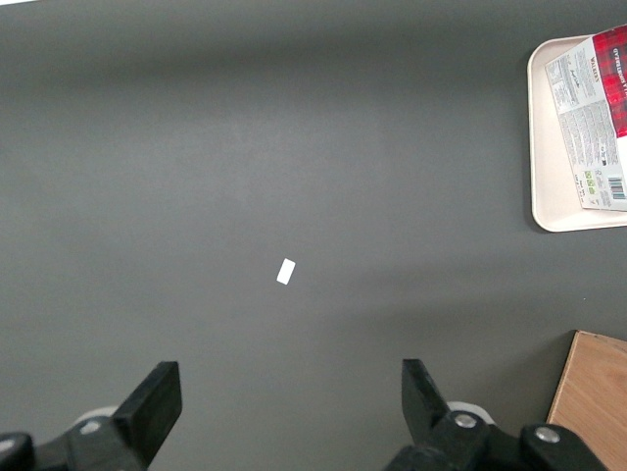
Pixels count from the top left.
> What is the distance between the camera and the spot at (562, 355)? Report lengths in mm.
Approximately 560 millimeters.
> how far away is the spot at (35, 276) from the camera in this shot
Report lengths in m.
That's 0.577 meters.
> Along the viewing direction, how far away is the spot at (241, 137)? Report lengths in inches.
That's 21.4 inches.
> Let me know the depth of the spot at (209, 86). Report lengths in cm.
Around 53.8 centimeters.
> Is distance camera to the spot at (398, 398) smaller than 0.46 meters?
no
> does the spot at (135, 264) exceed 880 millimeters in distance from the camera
no
